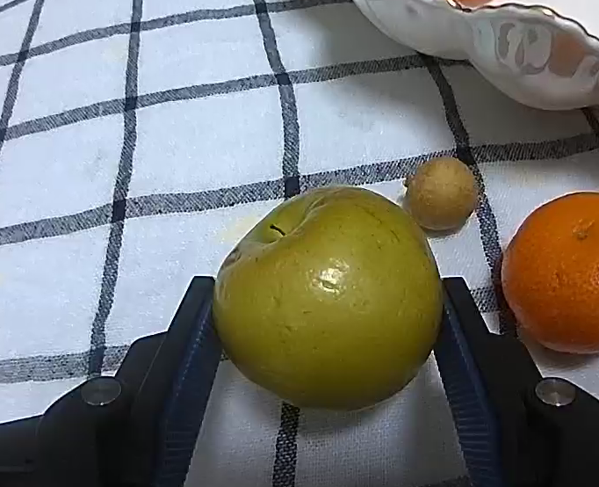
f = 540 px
real distance the spot at pixel <412, 110> to the spot at pixel <204, 350>	13 centimeters.
front-most of the spot at pixel <417, 473>, the spot at pixel <387, 285>	The spot at pixel <387, 285>.
the spot at pixel <387, 285> distance from the spot at pixel <583, 411>	4 centimeters.
further back: the spot at pixel <479, 332> or the spot at pixel <412, 110>	The spot at pixel <412, 110>.
